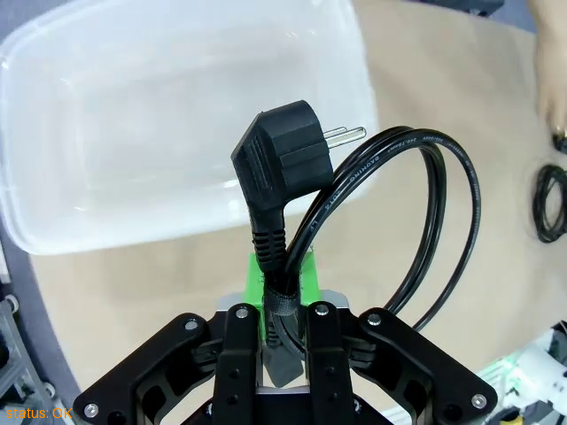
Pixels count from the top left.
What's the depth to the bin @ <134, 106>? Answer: I'd estimate 30.8 cm.
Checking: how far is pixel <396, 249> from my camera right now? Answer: Pixel <396, 249> sits about 39.5 cm away.
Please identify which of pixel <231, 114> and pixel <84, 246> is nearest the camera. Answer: pixel <84, 246>
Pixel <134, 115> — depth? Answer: About 31.0 cm from the camera.
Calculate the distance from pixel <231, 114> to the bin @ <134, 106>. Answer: About 10.9 cm.
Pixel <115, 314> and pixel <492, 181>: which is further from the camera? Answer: It's pixel <492, 181>.
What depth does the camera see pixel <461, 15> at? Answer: Depth: 36.0 cm.
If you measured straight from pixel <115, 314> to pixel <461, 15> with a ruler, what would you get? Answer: The distance is about 63.7 cm.
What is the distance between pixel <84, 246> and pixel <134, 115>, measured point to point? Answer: About 15.8 cm, straight-line.
